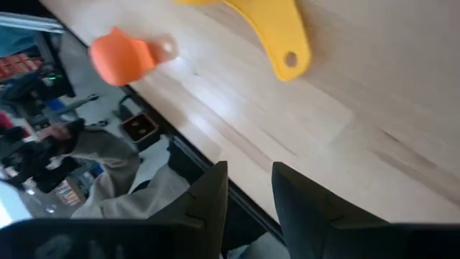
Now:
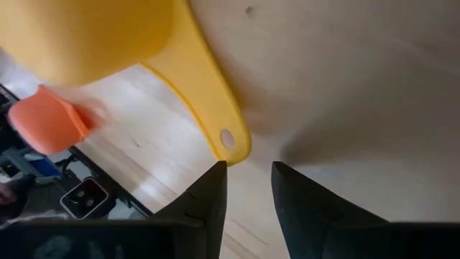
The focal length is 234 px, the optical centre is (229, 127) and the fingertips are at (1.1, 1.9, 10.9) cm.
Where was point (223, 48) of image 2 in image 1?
out of view
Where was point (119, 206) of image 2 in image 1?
[163, 141]
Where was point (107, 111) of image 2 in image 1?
[175, 45]
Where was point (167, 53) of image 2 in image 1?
out of view
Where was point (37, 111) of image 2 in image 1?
[112, 47]
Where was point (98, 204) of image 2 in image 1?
[147, 134]
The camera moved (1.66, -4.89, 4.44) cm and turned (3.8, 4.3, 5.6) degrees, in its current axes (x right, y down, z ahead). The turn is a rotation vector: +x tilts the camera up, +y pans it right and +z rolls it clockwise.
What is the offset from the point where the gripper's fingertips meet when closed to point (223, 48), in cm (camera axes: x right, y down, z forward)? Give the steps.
Same point in image 1: out of view, so can't triangulate
Estimated depth ≈ 9.8 cm
Right of the camera = (x - centre x) × depth / focal length = (223 - 229) × 9.8 / 234 = -0.3 cm
Down from the camera = (y - centre y) × depth / focal length = (48 - 127) × 9.8 / 234 = -3.3 cm
From the fingertips = (right, down, depth) - fingertips = (-0.3, -3.3, 9.8) - (1.1, 1.9, 10.9) = (-1.4, -5.2, -1.1) cm
Between the fingers? no
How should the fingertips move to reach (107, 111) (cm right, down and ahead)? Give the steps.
Same point in image 1: (175, 45)
Lens distortion: small
Corrected for the turn = (175, 45) rotated by (-3.8, -4.3, -5.6) degrees = (150, 67)
Disparity in y = 67 - 111 = -44 px
Pixels from centre = 67 - 127 = -60 px
Depth = (focal length × move down - pixels from centre × move ahead) / disparity = (234 × (-4.89) - (-60) × 4.44) / (-44) = (-1144.26 - (-266.4)) / (-44) = -877.86 / (-44) = 20.0 cm
Right of the camera = (x - centre x) × depth / focal length = (107 - 229) × 20.0 / 234 = -10.4 cm
Down from the camera = (y - centre y) × depth / focal length = (111 - 127) × 20.0 / 234 = -1.4 cm
From the fingertips = (right, down, depth) - fingertips = (-10.4, -1.4, 20.0) - (1.1, 1.9, 10.9) = (-11.5, -3.3, 9.1) cm
Between the fingers? no
